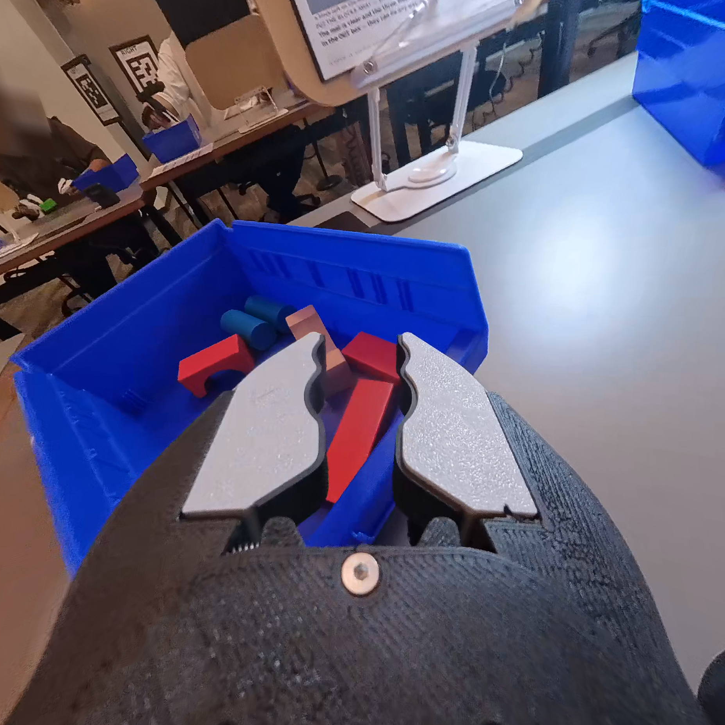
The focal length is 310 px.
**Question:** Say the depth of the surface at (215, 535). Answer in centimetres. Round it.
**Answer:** The depth is 6 centimetres.

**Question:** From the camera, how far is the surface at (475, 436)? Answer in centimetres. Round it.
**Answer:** Depth: 8 centimetres.

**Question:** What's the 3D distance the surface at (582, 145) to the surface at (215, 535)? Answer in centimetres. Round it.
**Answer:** Approximately 58 centimetres.

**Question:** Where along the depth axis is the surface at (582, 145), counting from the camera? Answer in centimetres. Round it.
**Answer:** Its depth is about 41 centimetres.

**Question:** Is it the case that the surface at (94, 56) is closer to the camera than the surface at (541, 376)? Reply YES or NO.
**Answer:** NO

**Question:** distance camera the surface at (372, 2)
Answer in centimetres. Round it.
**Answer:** The surface at (372, 2) sits about 31 centimetres away.

